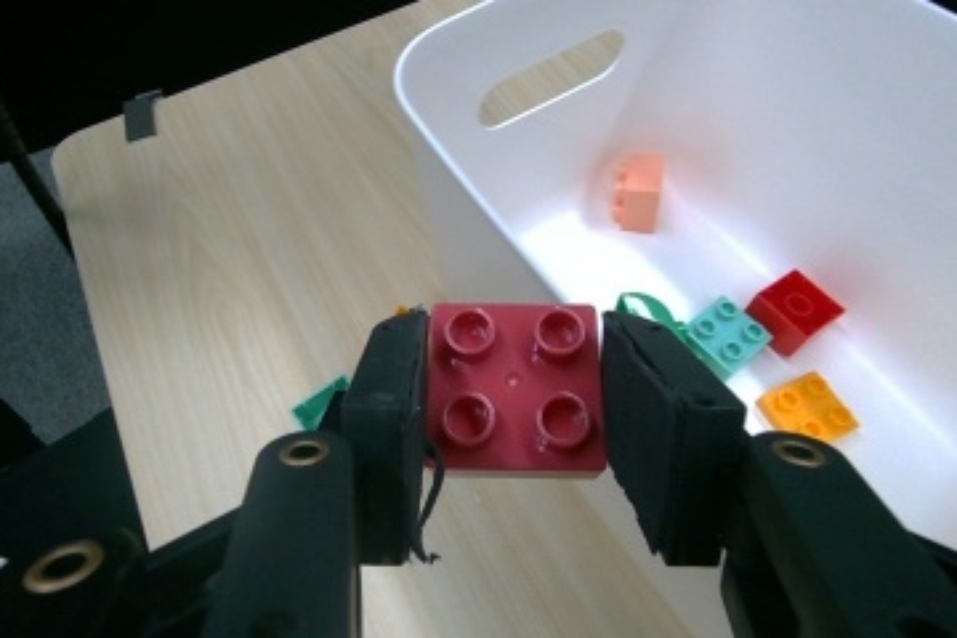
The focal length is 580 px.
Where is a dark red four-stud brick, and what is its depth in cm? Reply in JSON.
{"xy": [514, 389], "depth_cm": 9.8}
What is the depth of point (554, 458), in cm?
9.3
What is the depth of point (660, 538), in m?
0.075
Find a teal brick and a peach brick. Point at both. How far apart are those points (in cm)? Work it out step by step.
Teal brick: pixel (724, 330), depth: about 28.3 cm
Peach brick: pixel (639, 192), depth: about 31.5 cm
Gap in the image plane: about 8.1 cm
Depth gap = 31.5 - 28.3 = 3.2 cm
Distance = sqrt(gap in the image plane^2 + depth gap^2) = sqrt(8.1^2 + 3.2^2) = 8.7 cm
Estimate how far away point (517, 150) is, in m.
0.290
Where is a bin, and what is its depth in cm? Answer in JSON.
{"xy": [833, 131], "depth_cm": 25.8}
